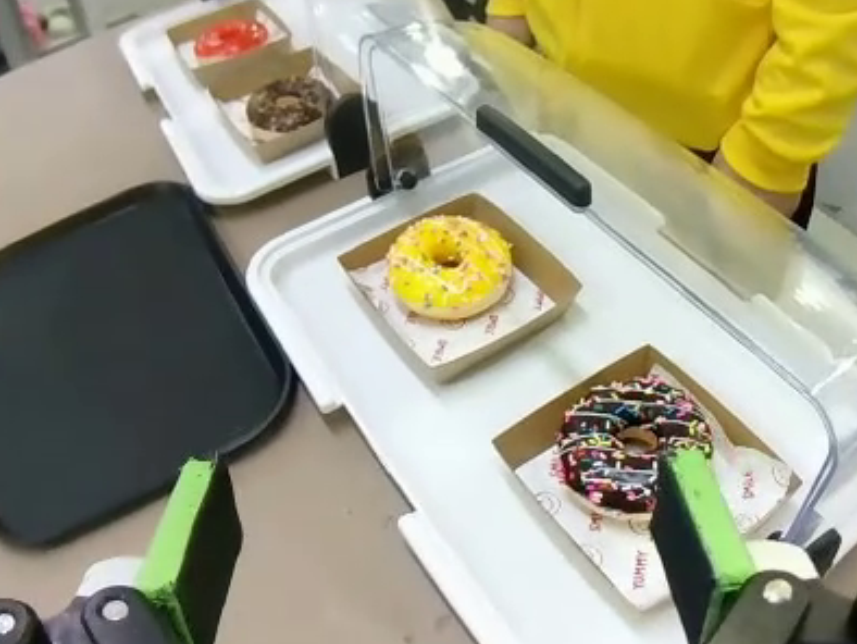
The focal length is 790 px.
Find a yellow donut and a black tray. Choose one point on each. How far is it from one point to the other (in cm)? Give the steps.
Yellow donut: pixel (446, 262), depth: about 60.6 cm
Black tray: pixel (118, 357), depth: about 57.7 cm
Gap in the image plane: about 27.6 cm
Depth gap = 60.6 - 57.7 = 2.9 cm
Distance = sqrt(gap in the image plane^2 + depth gap^2) = sqrt(27.6^2 + 2.9^2) = 27.8 cm
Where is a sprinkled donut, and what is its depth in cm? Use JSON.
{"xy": [616, 434], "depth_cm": 45.3}
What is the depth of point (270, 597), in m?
0.43
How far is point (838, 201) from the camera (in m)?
1.96
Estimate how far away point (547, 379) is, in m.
0.54
